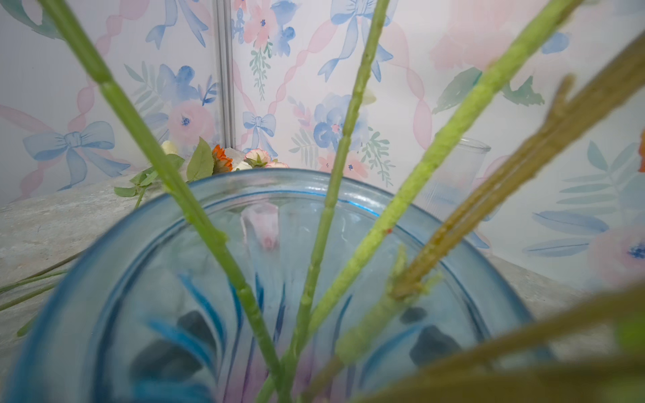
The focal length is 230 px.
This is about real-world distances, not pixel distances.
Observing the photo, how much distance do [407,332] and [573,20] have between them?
495mm

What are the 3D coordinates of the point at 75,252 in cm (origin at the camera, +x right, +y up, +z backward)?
(-33.4, -7.0, -32.9)

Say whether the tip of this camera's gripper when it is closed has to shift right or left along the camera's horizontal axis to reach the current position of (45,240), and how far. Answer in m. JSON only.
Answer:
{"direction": "left", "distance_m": 0.392}

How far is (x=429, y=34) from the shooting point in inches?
16.33

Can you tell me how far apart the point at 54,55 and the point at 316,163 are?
1.854ft

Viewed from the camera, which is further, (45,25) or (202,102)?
(202,102)

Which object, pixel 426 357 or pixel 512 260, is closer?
pixel 426 357

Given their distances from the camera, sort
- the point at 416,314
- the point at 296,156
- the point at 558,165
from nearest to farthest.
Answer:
1. the point at 416,314
2. the point at 558,165
3. the point at 296,156

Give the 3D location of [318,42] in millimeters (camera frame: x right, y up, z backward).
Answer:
(32, 350, -530)

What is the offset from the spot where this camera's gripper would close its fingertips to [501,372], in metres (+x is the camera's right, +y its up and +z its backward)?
(0.057, 0.005, 0.030)

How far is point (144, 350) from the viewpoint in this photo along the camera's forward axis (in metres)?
0.081

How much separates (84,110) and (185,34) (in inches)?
11.67

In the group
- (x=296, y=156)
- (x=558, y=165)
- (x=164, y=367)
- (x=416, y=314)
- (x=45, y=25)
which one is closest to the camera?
(x=164, y=367)

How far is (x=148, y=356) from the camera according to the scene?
80 millimetres

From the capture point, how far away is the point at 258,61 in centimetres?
64.0

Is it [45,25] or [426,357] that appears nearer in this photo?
[426,357]

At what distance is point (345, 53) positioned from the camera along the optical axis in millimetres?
506

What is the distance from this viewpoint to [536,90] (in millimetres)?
362

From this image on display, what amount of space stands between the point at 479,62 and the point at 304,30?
37.4cm

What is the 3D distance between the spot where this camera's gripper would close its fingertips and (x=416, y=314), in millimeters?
60

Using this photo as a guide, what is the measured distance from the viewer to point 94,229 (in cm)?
37.1

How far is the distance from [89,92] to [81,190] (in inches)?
7.78

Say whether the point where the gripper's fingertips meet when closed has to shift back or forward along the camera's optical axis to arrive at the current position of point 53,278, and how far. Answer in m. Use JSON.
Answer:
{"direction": "forward", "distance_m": 0.194}

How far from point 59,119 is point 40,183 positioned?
13.0 cm

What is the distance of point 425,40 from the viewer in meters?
0.421

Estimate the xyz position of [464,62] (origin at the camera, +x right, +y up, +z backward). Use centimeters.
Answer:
(28.2, 23.0, -40.1)

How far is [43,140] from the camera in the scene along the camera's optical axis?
446 millimetres
